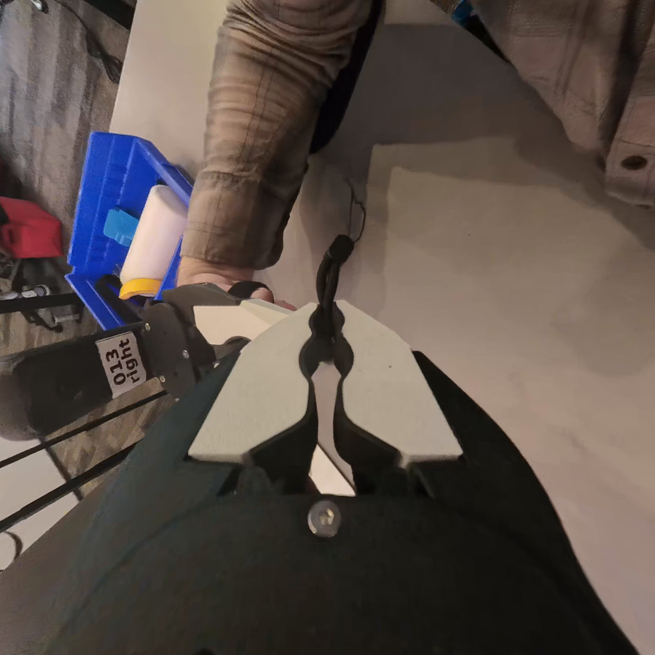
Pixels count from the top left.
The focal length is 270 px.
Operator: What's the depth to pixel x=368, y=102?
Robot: 31.0 centimetres
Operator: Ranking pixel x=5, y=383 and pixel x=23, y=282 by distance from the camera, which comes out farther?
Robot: Pixel x=23, y=282
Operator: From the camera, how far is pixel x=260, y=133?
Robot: 24.2 centimetres
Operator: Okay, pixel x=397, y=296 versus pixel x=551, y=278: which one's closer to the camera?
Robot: Pixel x=551, y=278
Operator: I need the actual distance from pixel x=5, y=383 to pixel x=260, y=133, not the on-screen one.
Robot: 24.5 centimetres
